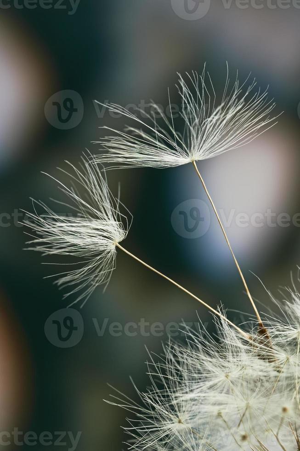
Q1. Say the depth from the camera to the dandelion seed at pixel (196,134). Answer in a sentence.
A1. The depth of the dandelion seed at pixel (196,134) is 3.3 centimetres.

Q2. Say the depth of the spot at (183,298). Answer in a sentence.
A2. The depth of the spot at (183,298) is 3.9 centimetres.

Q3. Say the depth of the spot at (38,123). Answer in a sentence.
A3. The depth of the spot at (38,123) is 3.9 centimetres.

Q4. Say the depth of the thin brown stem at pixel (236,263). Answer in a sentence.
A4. The depth of the thin brown stem at pixel (236,263) is 2.8 centimetres.

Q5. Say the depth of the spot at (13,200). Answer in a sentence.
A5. The depth of the spot at (13,200) is 3.9 centimetres.

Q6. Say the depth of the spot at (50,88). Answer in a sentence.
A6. The depth of the spot at (50,88) is 3.9 centimetres.

